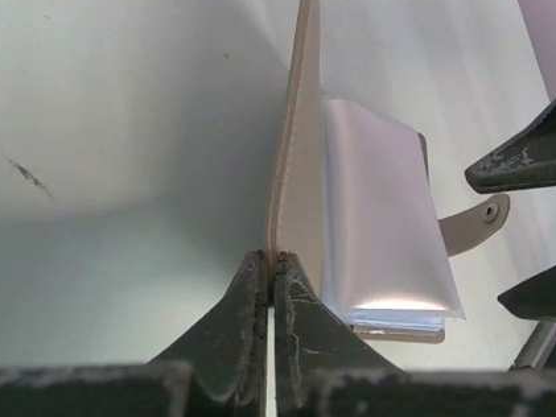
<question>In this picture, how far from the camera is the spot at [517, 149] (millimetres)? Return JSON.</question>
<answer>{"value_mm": 198}</answer>
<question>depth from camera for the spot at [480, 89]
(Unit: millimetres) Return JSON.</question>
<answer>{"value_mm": 440}</answer>
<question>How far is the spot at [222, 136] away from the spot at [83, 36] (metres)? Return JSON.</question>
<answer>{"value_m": 0.058}</answer>
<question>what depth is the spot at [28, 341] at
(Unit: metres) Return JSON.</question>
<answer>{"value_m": 0.134}</answer>
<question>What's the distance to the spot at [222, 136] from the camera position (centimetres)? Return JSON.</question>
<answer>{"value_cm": 20.3}</answer>
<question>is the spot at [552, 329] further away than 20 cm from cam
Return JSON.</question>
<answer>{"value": true}</answer>
